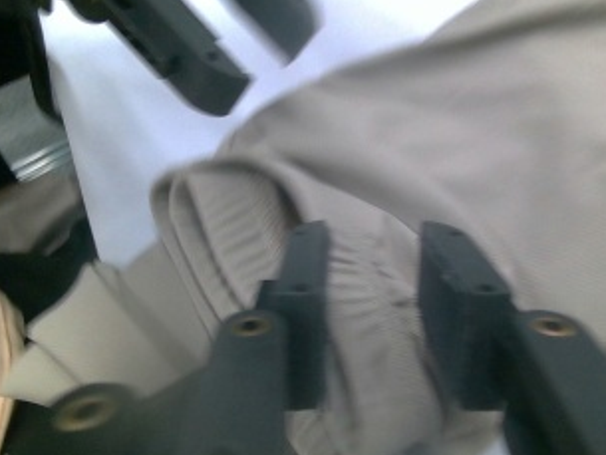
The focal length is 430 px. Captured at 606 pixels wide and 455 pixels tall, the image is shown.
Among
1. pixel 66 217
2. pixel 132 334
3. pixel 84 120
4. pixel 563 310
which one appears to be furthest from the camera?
pixel 66 217

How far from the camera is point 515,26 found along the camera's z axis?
0.645ft

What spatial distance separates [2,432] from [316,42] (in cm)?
25.6

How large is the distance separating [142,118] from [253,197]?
0.104 metres

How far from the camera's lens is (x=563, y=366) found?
5.8 centimetres

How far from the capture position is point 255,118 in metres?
0.199

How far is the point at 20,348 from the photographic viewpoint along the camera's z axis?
0.264m

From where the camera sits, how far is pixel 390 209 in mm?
164

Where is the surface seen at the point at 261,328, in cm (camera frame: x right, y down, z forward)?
(-0.7, 1.6, 7.0)

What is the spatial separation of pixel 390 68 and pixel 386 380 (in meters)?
0.151

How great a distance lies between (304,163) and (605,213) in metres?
0.115

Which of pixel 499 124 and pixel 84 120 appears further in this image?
pixel 84 120

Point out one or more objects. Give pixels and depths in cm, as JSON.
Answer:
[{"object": "trousers", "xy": [559, 142], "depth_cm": 16.6}]

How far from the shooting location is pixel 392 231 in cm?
15.6

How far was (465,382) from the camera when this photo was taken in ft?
0.243

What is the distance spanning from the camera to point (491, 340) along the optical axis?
0.074 metres

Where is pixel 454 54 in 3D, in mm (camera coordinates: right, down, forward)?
(72, -82, 200)

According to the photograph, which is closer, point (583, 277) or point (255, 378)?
point (255, 378)
